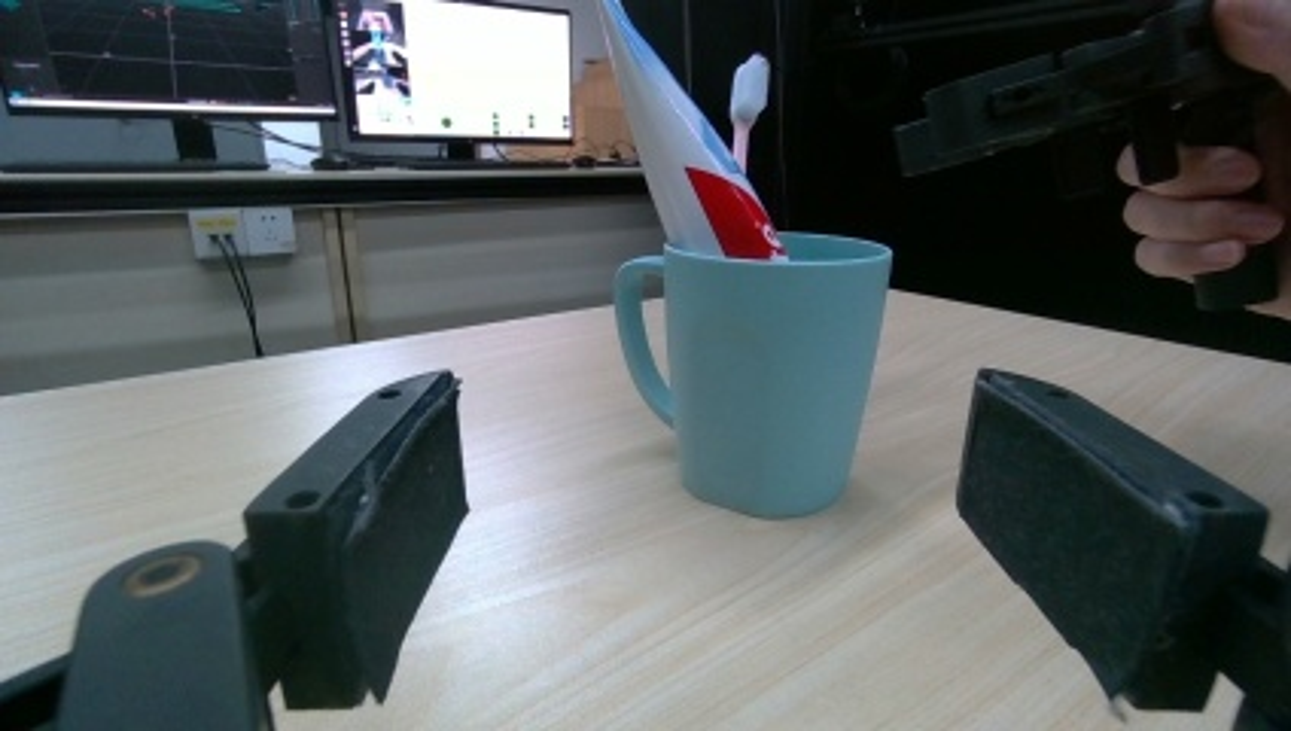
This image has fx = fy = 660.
Measured side to side, is the cup larger than 240 mm? Return a boolean.
=> False
